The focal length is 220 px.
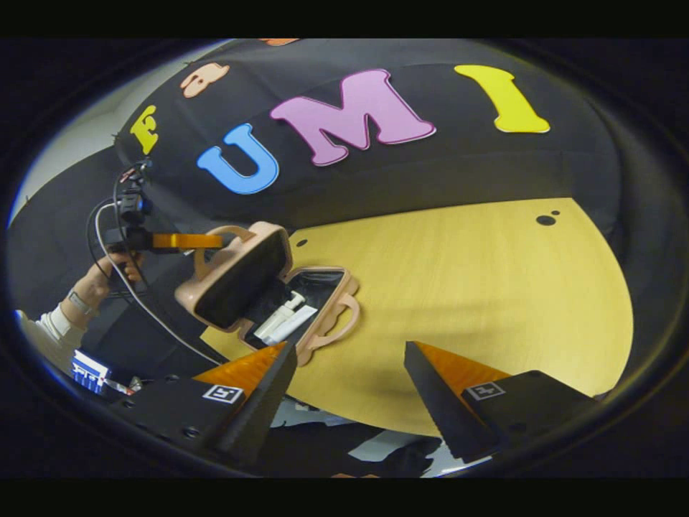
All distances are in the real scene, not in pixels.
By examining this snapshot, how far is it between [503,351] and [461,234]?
35.7cm

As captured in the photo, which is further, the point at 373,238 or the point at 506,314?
the point at 373,238

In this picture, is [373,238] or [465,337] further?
[373,238]

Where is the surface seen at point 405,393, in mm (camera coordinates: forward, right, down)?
(268, 98, 239)

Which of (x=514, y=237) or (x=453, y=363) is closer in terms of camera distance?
(x=453, y=363)

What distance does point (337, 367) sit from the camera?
1.225 ft

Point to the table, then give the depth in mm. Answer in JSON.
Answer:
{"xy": [479, 287], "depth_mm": 365}

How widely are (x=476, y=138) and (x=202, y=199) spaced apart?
3.358ft

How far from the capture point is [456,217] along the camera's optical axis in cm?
56.7

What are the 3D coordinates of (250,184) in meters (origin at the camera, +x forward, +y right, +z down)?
(0.729, -0.355, -0.331)

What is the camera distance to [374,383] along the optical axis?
12.17 inches

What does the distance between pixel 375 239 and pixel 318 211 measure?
0.935 feet

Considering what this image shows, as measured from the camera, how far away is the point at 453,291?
0.394m

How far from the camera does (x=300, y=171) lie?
0.673 m

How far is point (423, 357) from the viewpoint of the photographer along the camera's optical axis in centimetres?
11.6

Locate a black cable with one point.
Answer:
(89, 238)

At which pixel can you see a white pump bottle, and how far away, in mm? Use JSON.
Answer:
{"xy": [276, 319], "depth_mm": 523}

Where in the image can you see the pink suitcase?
[241, 280]

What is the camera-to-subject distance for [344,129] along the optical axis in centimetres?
51.3

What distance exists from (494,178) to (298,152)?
61.8cm

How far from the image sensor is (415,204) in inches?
26.33
